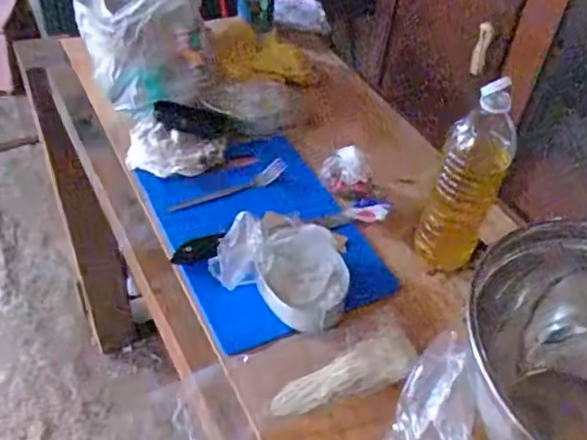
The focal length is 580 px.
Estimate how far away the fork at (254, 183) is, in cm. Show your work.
Edge pixels: (169, 212), (284, 160)
Actual size ≈ 17.8 cm
Size in the image = √((284 − 169)² + (212 − 160)²) = 126 px
Distance = focal length × actual size ÷ size in the image = 580 × 17.8 ÷ 126 = 81.9 cm
